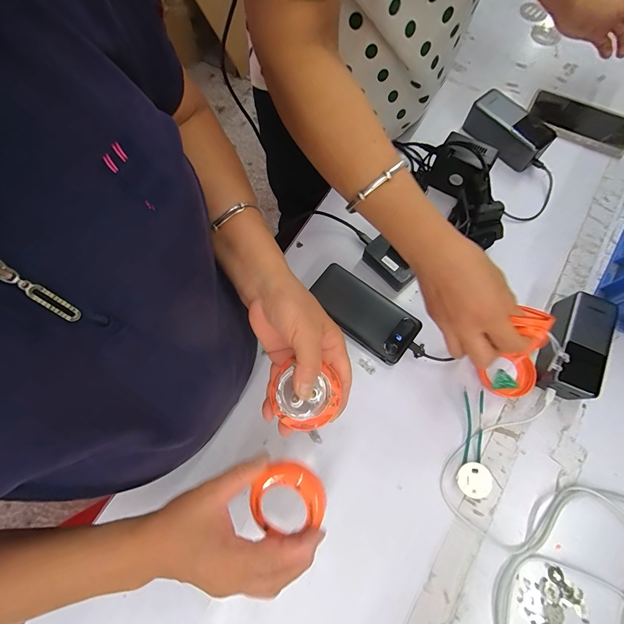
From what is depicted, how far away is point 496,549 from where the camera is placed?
390mm

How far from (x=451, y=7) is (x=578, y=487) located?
58.3 centimetres

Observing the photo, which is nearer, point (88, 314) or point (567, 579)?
point (88, 314)

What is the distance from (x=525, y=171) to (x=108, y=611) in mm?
846

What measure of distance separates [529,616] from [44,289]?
0.560 metres

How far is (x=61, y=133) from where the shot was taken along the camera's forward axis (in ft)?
0.537

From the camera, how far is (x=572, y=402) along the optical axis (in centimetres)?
43.4

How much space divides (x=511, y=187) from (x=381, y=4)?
1.278 feet

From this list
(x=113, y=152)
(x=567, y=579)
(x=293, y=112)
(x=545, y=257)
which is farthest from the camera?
(x=545, y=257)

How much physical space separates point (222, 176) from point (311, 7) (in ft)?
0.482

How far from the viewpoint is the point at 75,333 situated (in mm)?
195

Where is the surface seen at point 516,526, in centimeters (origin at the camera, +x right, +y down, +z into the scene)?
(24.6, 25.8, 39.8)

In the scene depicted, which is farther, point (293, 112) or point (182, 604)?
point (182, 604)

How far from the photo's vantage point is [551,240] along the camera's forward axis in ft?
1.692

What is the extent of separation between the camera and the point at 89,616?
379mm

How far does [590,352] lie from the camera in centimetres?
41.4

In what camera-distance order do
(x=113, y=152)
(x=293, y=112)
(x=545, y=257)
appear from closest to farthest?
(x=113, y=152), (x=293, y=112), (x=545, y=257)

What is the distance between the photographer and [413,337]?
452 millimetres

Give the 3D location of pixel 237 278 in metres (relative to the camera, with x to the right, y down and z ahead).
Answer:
(-0.070, -0.032, 0.311)

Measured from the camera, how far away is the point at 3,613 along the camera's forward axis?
0.231 meters

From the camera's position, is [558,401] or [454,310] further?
[558,401]

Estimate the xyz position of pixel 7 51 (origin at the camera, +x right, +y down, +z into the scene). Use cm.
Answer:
(-13.2, -11.3, 14.4)

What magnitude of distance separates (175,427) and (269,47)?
0.326 m
